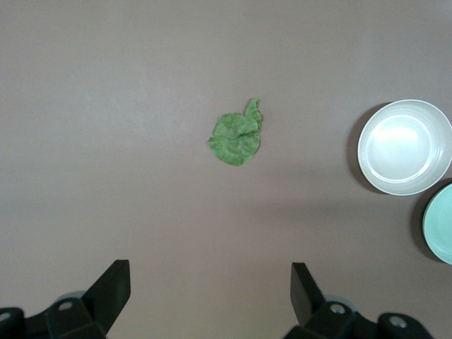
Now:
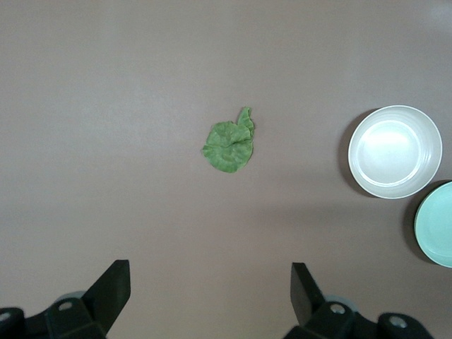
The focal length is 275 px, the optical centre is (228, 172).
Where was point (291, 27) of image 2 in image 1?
[302, 15]
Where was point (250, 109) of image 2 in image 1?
[258, 100]
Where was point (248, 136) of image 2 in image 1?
[255, 128]
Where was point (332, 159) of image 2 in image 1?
[340, 154]
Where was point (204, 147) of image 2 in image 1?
[210, 139]
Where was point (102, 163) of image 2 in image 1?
[106, 153]
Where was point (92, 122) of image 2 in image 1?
[95, 111]
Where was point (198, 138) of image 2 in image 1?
[204, 129]
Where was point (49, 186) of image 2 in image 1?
[51, 176]
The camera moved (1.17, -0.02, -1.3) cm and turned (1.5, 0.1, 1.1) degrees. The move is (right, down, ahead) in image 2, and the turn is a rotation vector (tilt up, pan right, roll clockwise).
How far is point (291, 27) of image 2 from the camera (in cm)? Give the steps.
Match in image 1: (302, 15)
Lens distortion: small
Without the rotation = (302, 15) rotated by (-1.5, -0.1, -1.1) degrees = (298, 23)
Parallax in x = 298 - 291 = 7 px, too small to triangulate
Depth by eye: about 57.2 cm
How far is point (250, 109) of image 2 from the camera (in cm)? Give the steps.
Match in image 1: (258, 100)
Lens distortion: small
Without the rotation = (258, 100) rotated by (-1.5, -0.1, -1.1) degrees = (256, 107)
Parallax in x = 256 - 250 = 6 px, too small to triangulate
Depth by eye: about 59.0 cm
